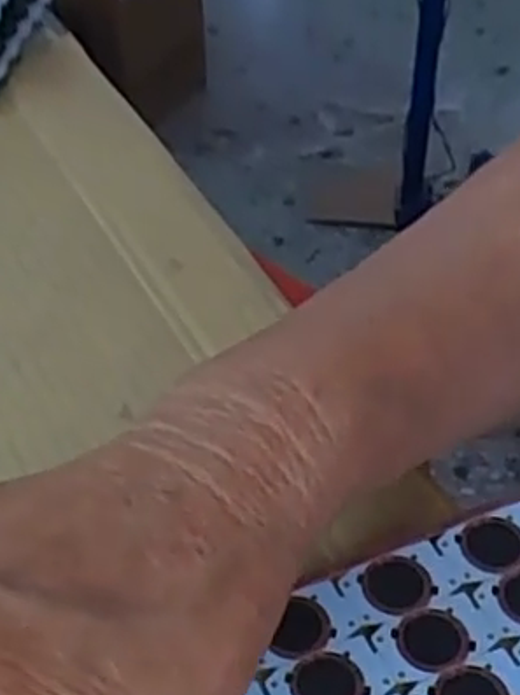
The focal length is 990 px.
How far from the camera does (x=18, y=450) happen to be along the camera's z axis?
308mm

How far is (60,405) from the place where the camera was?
320 millimetres

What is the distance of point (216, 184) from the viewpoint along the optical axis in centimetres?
182.9

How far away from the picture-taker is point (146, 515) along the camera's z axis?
188 mm

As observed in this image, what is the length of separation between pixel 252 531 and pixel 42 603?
47 millimetres

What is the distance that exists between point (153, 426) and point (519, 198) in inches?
5.13

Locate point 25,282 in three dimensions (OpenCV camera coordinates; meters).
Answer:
(-0.087, -0.023, 0.371)

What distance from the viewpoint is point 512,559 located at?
264mm

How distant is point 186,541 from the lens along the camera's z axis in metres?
0.19

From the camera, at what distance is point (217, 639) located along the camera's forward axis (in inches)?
7.20

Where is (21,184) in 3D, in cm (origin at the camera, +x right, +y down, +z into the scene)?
(-9.7, -6.5, 41.2)

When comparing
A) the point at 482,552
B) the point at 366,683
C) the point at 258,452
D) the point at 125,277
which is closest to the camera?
the point at 258,452

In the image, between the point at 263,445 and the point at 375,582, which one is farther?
the point at 375,582

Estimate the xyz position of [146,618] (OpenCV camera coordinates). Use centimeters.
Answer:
(-2.0, 4.9, 17.2)

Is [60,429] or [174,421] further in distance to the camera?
[60,429]

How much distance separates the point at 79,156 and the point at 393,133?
1.67 metres

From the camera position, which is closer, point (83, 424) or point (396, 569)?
point (396, 569)

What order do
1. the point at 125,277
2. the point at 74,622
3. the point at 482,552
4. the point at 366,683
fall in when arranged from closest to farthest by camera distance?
the point at 74,622 → the point at 366,683 → the point at 482,552 → the point at 125,277

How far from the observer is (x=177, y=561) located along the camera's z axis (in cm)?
18.2

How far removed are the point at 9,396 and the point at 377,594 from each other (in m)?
0.14

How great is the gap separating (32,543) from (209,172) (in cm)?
171.2

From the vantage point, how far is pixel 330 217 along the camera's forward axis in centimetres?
177.8

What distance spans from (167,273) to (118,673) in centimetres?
21.4
